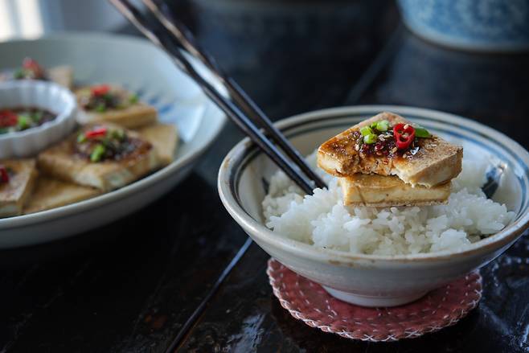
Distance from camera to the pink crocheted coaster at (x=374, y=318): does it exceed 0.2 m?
yes

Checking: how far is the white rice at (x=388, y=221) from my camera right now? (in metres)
Looks like 0.44 m.

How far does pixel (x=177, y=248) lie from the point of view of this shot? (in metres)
The depth is 0.52 m.

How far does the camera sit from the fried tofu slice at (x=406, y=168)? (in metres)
Roughly 0.43 m from the viewpoint.

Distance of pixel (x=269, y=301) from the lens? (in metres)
0.47 m.

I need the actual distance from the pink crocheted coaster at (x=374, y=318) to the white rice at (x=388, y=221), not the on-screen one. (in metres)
I get 0.05 m.

